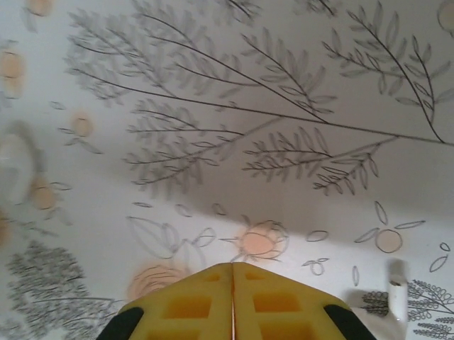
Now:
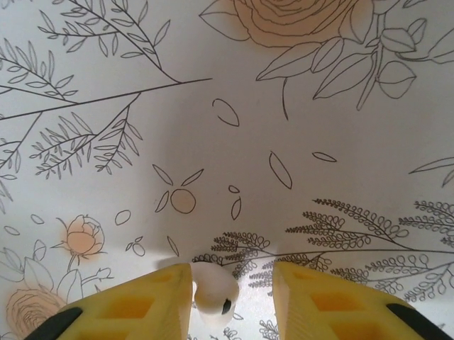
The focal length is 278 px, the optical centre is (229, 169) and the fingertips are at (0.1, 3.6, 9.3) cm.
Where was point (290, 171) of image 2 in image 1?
out of view
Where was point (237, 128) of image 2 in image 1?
out of view
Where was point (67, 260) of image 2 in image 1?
[232, 255]
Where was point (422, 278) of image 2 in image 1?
out of view
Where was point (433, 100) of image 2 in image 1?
out of view
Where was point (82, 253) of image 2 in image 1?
[253, 255]
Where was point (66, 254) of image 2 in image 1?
[233, 250]
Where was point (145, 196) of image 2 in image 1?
[351, 225]
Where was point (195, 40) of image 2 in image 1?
out of view
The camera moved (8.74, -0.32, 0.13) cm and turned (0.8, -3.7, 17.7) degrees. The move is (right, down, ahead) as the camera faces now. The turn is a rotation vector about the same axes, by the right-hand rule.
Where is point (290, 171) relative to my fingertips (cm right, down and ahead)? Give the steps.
In image 1: out of view, so can't triangulate
Depth by eye ≈ 8.6 cm
Right of the camera = (x − centre x) × depth ÷ focal length = (290 − 229) × 8.6 ÷ 278 = 1.9 cm
Down from the camera = (y − centre y) × depth ÷ focal length = (171 − 169) × 8.6 ÷ 278 = 0.1 cm
Offset = (right, down, depth) − fingertips = (1.9, 0.1, 8.6) − (0.1, 3.6, 9.3) = (1.8, -3.5, -0.7) cm
Is that point where the fingertips would close? no
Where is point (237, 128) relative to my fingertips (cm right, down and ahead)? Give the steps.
In image 1: out of view, so can't triangulate
Depth by eye ≈ 8.7 cm
Right of the camera = (x − centre x) × depth ÷ focal length = (237 − 229) × 8.7 ÷ 278 = 0.3 cm
Down from the camera = (y − centre y) × depth ÷ focal length = (128 − 169) × 8.7 ÷ 278 = -1.3 cm
Offset = (right, down, depth) − fingertips = (0.3, -1.3, 8.7) − (0.1, 3.6, 9.3) = (0.2, -4.9, -0.6) cm
Is that point where the fingertips would close? no
